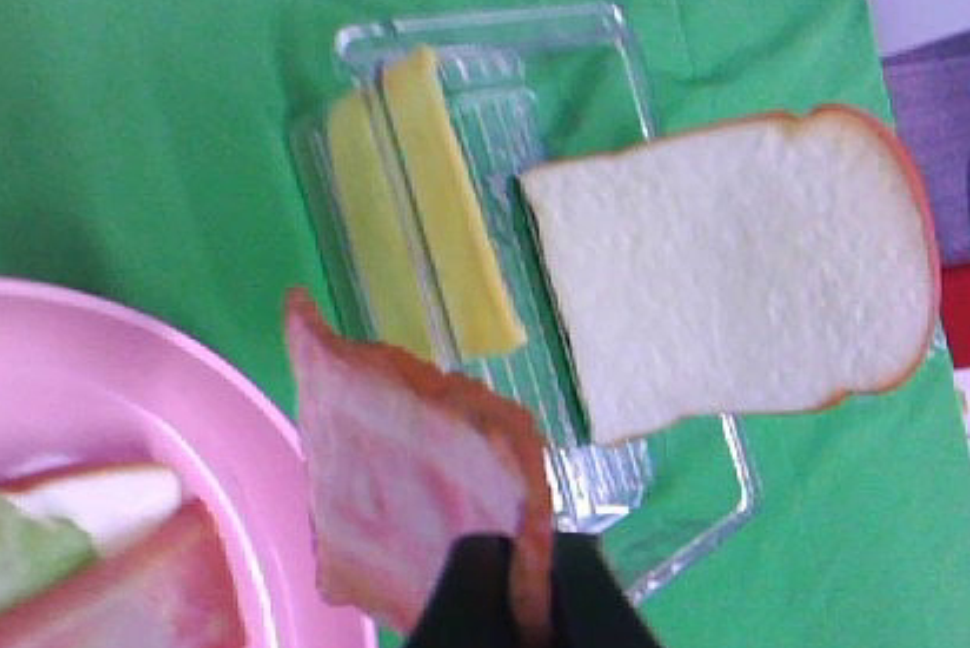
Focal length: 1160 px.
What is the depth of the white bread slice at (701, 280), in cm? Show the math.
Physical size ≈ 13.3 cm
Endpoints: (559, 314), (930, 228)
Size in the image = √((930 - 559)² + (314 - 228)²) = 381 px
Depth = focal length × physical size / size in the image = 1160 × 13.3 / 381 = 40.5 cm
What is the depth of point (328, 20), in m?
0.39
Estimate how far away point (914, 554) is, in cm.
61.8
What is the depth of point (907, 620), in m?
0.60
